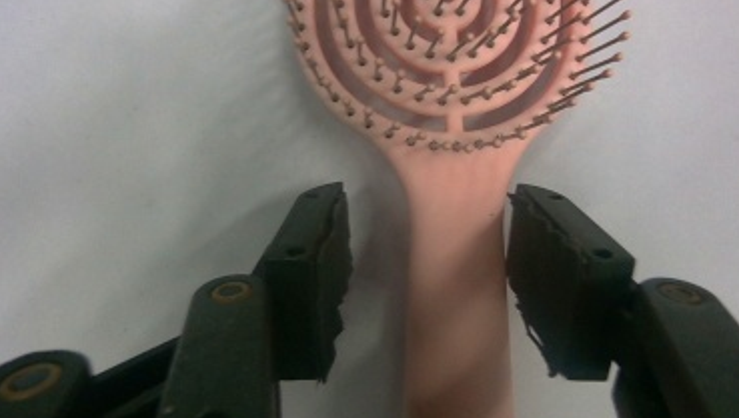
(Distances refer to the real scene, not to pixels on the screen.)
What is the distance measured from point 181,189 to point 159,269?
2.2cm

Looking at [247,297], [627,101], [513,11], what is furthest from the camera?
[627,101]

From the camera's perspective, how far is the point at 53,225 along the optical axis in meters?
0.117

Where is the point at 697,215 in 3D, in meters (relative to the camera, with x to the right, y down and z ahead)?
(0.089, 0.002, 0.113)

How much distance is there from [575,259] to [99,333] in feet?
0.395

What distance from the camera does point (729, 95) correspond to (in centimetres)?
11.0

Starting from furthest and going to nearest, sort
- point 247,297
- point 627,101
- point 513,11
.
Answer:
point 627,101 → point 513,11 → point 247,297

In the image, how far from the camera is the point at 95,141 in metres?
0.115

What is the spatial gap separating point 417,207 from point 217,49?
6.8 centimetres

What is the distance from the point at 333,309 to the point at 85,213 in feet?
0.258

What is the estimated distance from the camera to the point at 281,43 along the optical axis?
0.111m

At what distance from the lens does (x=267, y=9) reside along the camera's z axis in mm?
111

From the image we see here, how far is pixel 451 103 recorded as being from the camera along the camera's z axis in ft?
0.274

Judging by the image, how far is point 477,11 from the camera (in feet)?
0.299

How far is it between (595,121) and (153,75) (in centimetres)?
11.6

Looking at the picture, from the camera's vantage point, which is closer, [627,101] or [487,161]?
[487,161]

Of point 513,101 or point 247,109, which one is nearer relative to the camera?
point 513,101

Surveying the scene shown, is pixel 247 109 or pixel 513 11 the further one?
pixel 247 109

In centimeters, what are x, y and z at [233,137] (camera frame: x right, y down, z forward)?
(-3.5, -1.9, 11.4)

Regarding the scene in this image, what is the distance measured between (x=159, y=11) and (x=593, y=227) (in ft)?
0.371

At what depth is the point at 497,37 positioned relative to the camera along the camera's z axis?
0.305ft

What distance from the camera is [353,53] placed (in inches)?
3.81

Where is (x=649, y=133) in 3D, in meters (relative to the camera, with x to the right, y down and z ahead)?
(0.075, -0.020, 0.112)
